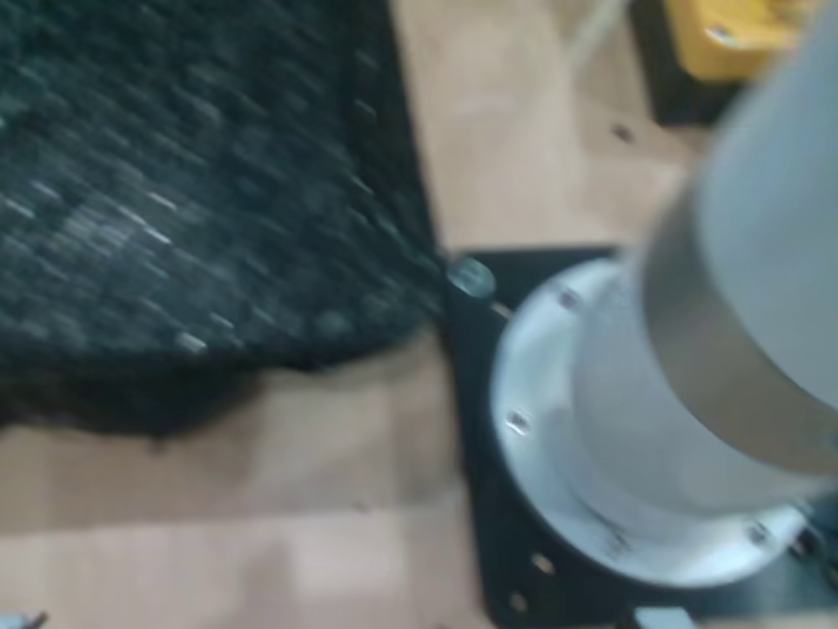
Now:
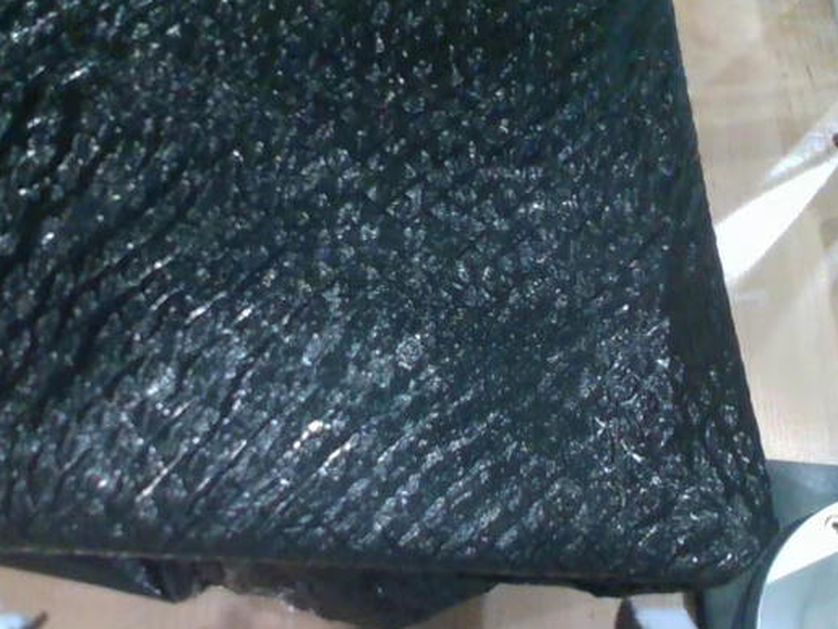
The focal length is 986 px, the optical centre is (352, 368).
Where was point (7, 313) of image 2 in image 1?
out of view
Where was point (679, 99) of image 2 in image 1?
out of view
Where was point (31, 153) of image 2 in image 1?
out of view
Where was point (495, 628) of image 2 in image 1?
[277, 429]
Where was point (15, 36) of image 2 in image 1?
out of view
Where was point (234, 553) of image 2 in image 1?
out of view
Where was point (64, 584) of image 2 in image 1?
out of view
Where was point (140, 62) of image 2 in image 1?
out of view
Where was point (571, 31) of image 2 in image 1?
out of view
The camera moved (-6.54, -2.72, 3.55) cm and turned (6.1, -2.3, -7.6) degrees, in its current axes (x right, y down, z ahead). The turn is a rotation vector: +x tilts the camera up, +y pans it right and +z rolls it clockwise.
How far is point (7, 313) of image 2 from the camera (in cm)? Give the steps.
Same point in image 1: out of view, so can't triangulate
Estimated depth ≈ 24.5 cm
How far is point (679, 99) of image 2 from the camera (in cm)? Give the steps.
Same point in image 1: out of view, so can't triangulate
Estimated depth ≈ 32.2 cm
